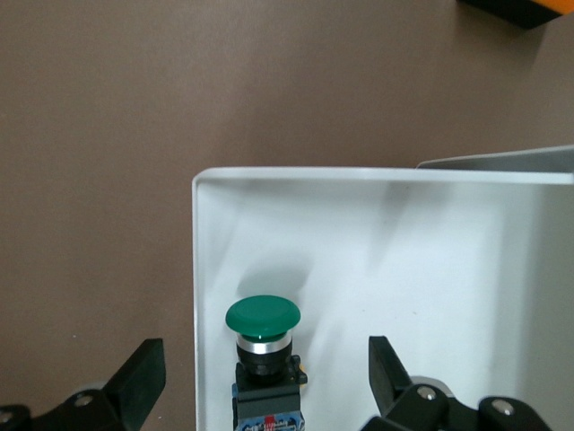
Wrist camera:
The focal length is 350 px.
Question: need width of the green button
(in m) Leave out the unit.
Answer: 0.037

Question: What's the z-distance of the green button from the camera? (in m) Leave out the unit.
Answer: 0.174

